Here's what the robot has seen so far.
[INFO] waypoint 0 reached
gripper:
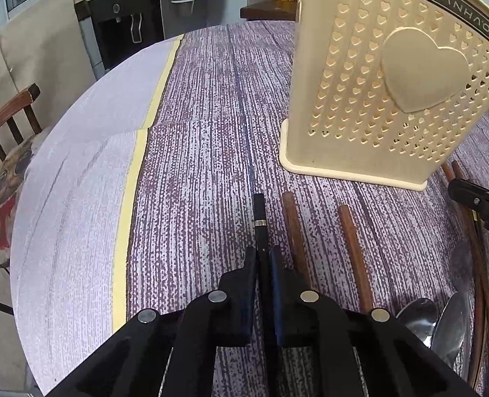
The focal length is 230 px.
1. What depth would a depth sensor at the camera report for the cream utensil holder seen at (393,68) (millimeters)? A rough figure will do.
79 millimetres.
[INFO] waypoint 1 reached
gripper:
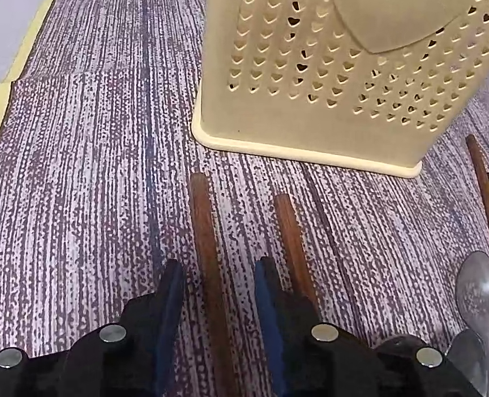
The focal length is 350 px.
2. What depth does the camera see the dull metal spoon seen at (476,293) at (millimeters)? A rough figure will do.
135 millimetres.
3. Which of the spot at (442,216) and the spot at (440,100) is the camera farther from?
The spot at (442,216).
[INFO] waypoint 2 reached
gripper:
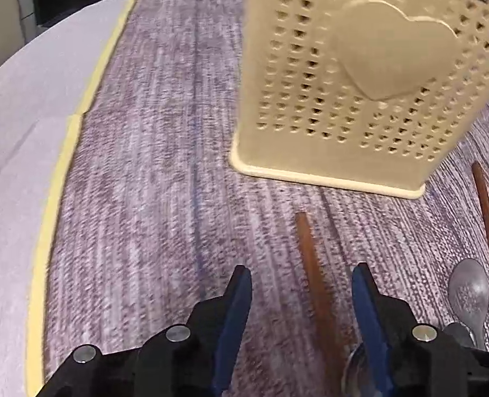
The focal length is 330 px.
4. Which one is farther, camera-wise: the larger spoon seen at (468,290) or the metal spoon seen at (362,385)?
The larger spoon.
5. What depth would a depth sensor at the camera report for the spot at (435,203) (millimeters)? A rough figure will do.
195 millimetres.
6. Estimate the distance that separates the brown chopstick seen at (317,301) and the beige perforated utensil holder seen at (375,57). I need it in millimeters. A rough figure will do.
118 millimetres.
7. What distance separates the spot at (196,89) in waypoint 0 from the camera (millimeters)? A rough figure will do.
226 millimetres.
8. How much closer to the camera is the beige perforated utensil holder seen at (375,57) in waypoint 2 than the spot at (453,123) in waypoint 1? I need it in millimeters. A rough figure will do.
98 millimetres.
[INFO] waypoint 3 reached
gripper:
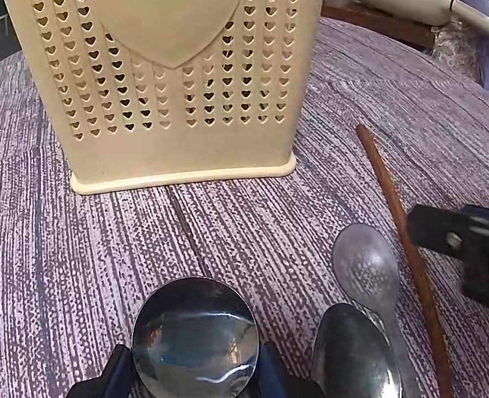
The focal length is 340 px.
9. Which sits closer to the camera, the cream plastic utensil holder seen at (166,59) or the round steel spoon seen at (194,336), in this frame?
The round steel spoon.
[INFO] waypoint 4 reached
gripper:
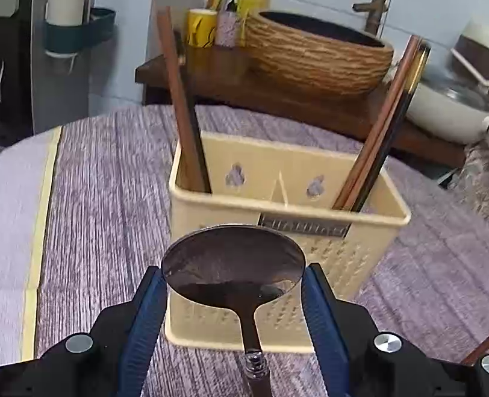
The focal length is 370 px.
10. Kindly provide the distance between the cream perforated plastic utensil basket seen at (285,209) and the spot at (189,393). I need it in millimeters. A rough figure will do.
161 millimetres.
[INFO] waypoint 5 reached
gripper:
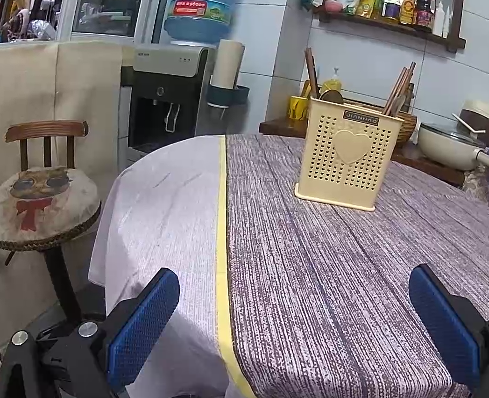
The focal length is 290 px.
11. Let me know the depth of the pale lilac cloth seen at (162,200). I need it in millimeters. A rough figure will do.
375 millimetres.
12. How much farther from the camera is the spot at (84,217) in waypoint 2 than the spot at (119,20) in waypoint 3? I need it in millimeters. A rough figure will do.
53 millimetres.
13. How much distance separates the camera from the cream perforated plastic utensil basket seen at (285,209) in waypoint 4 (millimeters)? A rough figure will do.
193 millimetres.
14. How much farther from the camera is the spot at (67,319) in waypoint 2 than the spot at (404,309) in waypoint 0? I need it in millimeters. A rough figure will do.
47 millimetres.
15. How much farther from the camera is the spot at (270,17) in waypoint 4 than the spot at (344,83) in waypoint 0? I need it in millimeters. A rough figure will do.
841 millimetres.
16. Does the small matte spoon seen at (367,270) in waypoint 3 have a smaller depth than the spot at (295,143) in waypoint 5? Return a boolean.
True
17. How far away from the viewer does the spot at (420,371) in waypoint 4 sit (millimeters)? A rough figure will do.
67 millimetres.
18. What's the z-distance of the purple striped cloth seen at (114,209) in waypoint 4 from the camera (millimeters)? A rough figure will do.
390 millimetres.
